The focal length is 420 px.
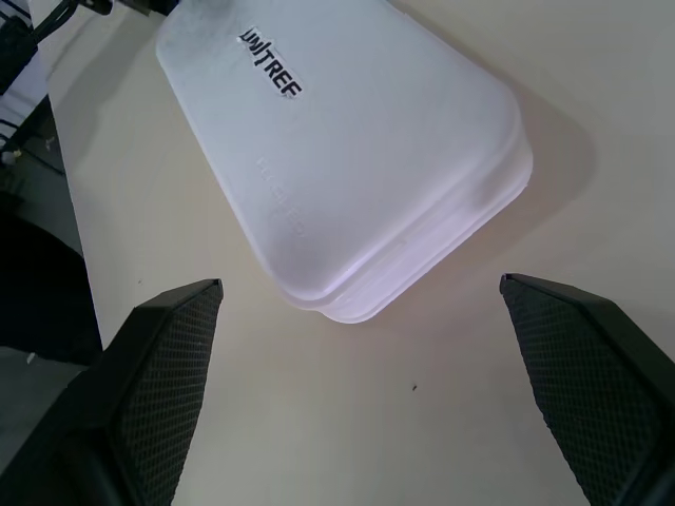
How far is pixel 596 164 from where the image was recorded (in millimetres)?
125

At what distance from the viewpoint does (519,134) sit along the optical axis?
0.107m

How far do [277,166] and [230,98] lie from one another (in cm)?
4.6

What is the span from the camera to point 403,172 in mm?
113

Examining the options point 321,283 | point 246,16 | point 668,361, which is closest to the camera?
point 668,361

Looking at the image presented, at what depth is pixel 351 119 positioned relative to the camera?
5.03 inches

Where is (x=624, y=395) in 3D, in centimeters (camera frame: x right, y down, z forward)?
(4.4, 2.1, 6.2)

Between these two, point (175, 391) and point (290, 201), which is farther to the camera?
point (290, 201)

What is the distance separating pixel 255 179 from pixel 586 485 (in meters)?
0.118

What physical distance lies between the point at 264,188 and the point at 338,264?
4.1 centimetres

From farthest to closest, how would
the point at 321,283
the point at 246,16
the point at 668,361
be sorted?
the point at 246,16, the point at 321,283, the point at 668,361

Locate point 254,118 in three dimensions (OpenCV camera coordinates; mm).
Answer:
(-28, -49, 151)

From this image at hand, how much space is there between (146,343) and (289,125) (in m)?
0.096

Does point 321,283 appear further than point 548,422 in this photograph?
Yes

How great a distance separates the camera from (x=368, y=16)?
13.9 cm

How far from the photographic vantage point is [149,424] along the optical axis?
0.061 meters

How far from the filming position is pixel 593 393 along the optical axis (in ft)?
0.224

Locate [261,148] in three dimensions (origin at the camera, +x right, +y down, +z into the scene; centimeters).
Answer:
(-2.5, -3.6, 14.4)

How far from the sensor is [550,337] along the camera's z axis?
8.1 centimetres

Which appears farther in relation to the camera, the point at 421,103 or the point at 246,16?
the point at 246,16

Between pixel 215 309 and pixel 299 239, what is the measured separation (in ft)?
0.114

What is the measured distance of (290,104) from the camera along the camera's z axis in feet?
0.471
